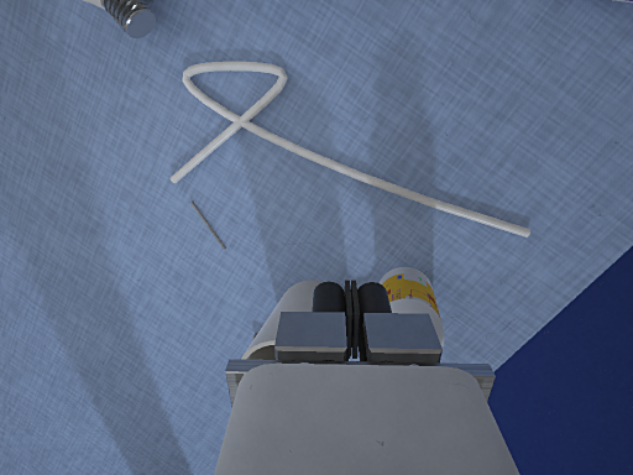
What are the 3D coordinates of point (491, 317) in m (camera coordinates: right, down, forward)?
(0.145, 0.066, 0.289)

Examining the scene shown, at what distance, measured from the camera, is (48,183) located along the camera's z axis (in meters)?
0.341

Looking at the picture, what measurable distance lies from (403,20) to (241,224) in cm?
20.1

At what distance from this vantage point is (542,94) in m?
0.238

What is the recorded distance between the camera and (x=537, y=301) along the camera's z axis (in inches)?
10.93

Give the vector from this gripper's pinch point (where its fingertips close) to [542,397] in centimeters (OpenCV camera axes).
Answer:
(63.8, 43.4, 85.0)

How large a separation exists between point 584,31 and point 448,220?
0.146 m

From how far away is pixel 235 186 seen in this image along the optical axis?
302mm

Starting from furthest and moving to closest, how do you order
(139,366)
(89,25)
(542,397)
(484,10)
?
(542,397) > (139,366) > (89,25) > (484,10)

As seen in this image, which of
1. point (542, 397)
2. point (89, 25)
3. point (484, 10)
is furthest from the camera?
point (542, 397)

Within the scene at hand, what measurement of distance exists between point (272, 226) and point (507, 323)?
8.37 inches

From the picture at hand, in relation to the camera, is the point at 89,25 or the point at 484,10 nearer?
the point at 484,10

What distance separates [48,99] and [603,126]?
17.60 inches

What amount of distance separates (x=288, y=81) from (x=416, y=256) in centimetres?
17.2

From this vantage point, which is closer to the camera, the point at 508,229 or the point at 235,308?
the point at 508,229

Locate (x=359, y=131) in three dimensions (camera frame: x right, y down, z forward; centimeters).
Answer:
(3.3, -8.2, 26.9)

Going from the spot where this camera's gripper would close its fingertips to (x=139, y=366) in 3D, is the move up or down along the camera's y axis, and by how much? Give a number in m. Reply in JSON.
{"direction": "down", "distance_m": 0.114}

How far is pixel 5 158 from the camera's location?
343 mm

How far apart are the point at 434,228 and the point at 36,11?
1.242 feet

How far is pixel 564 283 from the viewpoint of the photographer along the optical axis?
27.0 centimetres

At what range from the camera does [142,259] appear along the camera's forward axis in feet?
1.127

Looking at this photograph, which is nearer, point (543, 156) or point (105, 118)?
point (543, 156)

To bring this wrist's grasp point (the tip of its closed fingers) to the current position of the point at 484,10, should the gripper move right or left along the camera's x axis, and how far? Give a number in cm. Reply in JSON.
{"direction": "right", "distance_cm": 9.6}

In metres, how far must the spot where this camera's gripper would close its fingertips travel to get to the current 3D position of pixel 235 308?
0.206

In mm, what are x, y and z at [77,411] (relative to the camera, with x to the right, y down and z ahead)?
(-293, 213, 427)

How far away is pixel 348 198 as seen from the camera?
28.5cm

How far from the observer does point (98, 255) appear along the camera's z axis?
1.160 feet
